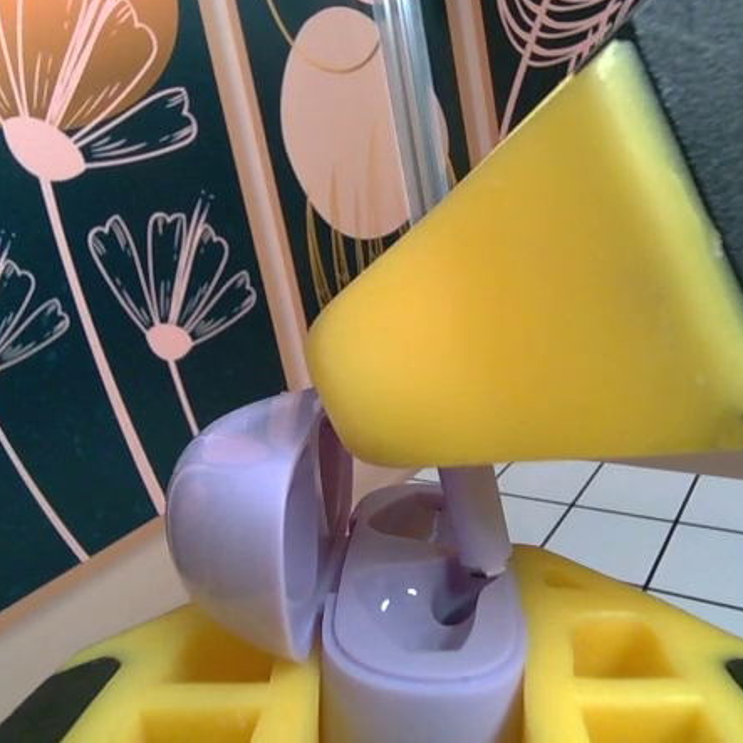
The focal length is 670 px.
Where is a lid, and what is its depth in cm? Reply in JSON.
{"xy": [259, 490], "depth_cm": 6.0}
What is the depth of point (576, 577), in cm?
7.8
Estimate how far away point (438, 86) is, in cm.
78.5
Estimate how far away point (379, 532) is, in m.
0.08
